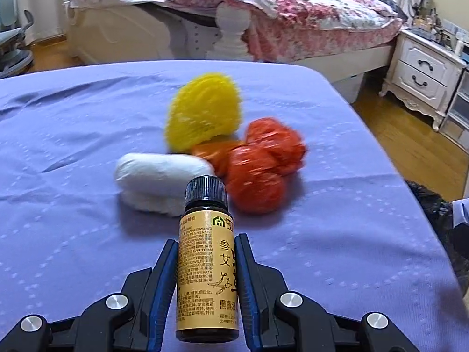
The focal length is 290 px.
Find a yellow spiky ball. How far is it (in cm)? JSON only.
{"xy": [204, 112], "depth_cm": 21.6}
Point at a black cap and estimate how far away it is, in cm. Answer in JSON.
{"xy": [206, 192], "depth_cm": 12.2}
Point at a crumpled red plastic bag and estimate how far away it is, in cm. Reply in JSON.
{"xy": [263, 166], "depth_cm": 18.6}
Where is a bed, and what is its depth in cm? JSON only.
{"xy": [249, 3], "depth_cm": 59.3}
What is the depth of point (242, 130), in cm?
27.2
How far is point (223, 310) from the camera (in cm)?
9.1
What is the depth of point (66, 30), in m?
1.928
